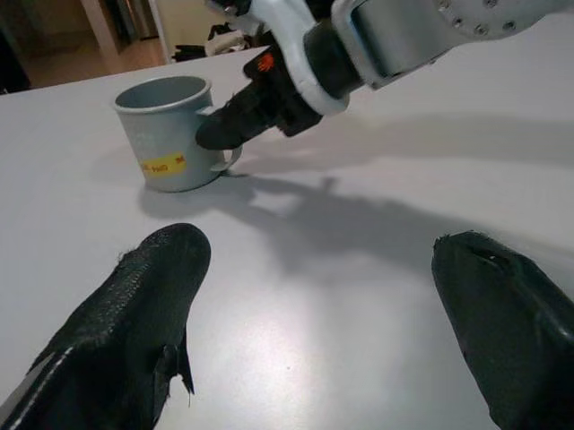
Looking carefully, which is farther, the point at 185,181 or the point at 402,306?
the point at 185,181

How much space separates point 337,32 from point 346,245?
13.3 cm

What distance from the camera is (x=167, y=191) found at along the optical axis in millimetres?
320

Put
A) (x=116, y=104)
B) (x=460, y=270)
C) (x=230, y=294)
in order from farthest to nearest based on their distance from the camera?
(x=116, y=104) → (x=230, y=294) → (x=460, y=270)

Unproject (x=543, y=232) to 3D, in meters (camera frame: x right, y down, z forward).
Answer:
(0.173, 0.011, 0.250)

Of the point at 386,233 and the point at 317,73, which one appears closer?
the point at 317,73

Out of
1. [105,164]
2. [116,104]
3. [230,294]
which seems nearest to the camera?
[230,294]

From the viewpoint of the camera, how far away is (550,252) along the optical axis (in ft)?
0.774

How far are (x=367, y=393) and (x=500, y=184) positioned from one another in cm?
20.7

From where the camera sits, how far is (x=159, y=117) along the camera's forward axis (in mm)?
272

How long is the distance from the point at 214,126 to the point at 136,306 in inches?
8.92

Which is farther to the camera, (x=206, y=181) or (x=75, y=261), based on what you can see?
(x=206, y=181)

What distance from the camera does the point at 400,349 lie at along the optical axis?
0.193 meters

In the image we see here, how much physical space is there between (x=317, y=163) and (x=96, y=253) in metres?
0.195

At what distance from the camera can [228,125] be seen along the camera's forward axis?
26.5 centimetres

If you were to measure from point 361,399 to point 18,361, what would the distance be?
7.44 inches

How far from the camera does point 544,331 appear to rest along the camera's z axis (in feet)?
0.204

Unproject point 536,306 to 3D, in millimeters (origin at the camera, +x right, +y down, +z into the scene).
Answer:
(44, 16, 65)

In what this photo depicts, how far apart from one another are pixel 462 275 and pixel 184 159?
256 mm

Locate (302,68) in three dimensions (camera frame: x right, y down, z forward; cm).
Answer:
(0.6, -8.5, 21.2)

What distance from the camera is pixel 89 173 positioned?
1.159ft

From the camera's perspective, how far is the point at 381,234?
10.23 inches

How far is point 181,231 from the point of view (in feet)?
0.292
